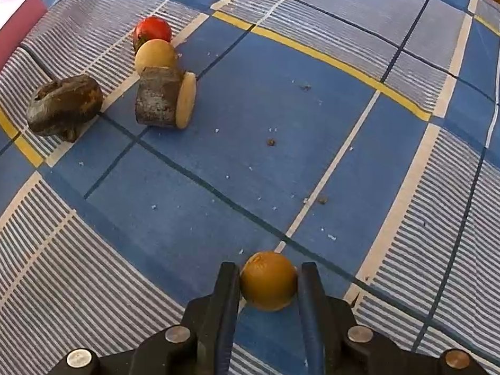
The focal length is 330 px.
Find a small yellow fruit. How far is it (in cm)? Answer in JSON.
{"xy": [269, 277], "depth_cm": 11.7}
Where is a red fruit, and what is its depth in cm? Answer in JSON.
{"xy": [152, 28], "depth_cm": 17.6}
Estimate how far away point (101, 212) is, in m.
0.146
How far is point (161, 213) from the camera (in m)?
0.148
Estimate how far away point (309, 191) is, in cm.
15.4
